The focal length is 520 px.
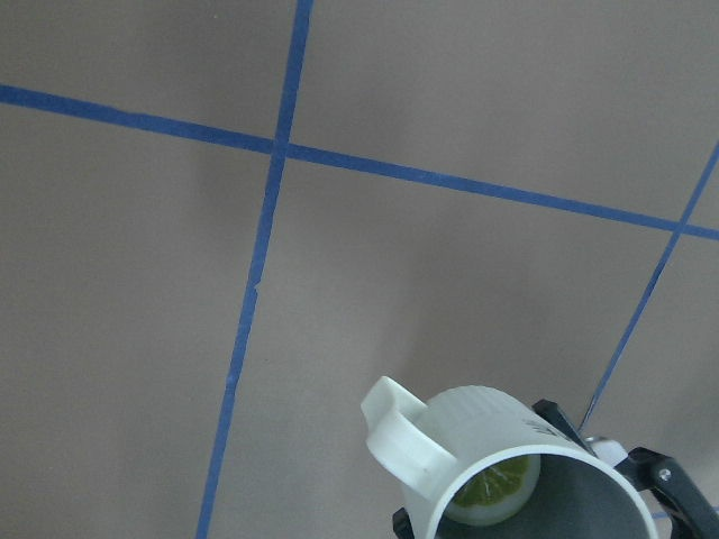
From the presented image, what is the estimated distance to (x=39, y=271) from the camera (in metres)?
0.333

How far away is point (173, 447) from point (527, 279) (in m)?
0.331

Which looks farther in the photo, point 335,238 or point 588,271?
point 588,271

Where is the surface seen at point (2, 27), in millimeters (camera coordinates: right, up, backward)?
(-190, 131, -276)

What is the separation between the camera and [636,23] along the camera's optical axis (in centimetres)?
39.2

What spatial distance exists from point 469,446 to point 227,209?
22.8 cm

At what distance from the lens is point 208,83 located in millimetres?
319

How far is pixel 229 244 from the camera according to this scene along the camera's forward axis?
0.365 meters

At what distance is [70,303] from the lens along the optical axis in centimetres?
34.7

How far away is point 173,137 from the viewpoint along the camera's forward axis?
32.5 cm

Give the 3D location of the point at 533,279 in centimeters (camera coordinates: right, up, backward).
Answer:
(15.4, -0.6, -46.6)

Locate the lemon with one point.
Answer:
(495, 494)

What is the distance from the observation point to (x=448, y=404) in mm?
239

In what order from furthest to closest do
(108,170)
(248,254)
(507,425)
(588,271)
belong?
(588,271) → (248,254) → (108,170) → (507,425)

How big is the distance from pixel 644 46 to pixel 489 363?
29.3cm

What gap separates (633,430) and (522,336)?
0.795 ft

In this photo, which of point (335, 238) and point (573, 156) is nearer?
point (335, 238)

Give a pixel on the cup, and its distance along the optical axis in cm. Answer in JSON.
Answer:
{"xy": [472, 449], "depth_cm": 20.3}

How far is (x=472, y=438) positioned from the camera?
0.688ft
